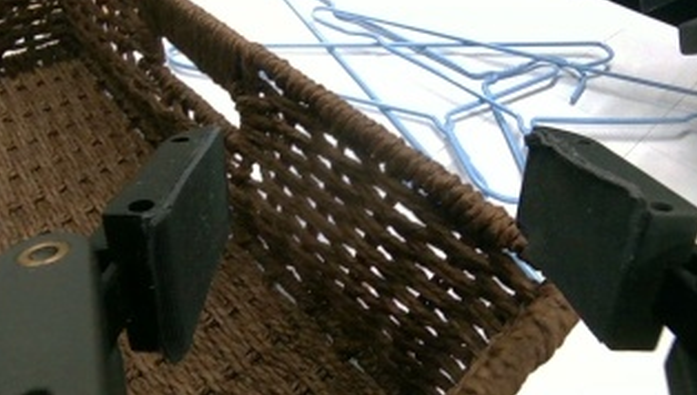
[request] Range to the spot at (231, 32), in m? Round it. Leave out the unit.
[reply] 0.20
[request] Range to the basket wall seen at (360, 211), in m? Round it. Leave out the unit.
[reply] 0.17
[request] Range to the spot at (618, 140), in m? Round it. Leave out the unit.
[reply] 0.37
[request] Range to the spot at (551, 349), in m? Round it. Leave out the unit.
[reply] 0.11
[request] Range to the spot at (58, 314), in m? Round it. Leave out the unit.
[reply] 0.06
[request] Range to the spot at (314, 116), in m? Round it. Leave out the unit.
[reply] 0.18
